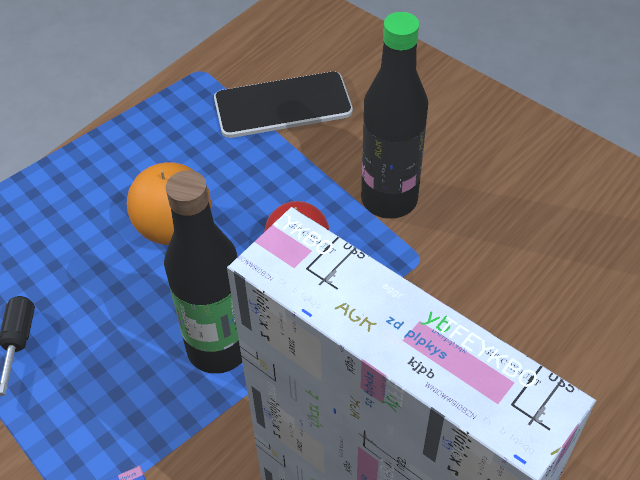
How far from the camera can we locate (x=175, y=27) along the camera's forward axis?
8.215 ft

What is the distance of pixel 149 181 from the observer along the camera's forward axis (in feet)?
2.946

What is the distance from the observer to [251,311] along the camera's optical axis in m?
0.561

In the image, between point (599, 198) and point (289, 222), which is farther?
point (599, 198)

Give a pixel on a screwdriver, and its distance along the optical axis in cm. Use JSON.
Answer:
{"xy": [14, 332], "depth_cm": 85.7}

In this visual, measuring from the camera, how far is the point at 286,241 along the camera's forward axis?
55.2 cm

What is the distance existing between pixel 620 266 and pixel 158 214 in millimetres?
456

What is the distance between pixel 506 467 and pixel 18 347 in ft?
1.770

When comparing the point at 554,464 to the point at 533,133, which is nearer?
the point at 554,464

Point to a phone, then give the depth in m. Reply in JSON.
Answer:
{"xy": [282, 104], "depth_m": 1.052}

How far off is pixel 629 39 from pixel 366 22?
1.526 m

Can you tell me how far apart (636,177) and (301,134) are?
14.32 inches

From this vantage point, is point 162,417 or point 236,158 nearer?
point 162,417

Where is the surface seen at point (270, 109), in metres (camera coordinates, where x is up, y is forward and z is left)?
(0.147, 1.048, 0.056)

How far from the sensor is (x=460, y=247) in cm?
93.8

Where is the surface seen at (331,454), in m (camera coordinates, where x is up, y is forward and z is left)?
(-0.146, 0.633, -0.008)

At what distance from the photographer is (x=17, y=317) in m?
0.867

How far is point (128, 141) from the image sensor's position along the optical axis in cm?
103.2

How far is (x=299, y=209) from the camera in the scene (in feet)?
2.936
